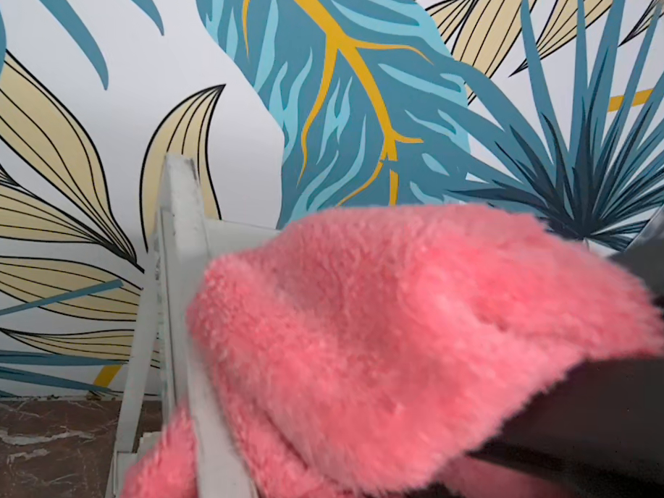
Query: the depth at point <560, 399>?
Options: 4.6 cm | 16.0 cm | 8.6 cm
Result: 8.6 cm
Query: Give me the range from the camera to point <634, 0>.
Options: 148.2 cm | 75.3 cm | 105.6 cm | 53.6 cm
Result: 53.6 cm
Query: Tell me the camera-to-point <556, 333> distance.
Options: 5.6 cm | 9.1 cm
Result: 9.1 cm
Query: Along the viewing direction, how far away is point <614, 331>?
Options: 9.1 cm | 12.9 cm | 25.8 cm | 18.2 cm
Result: 9.1 cm
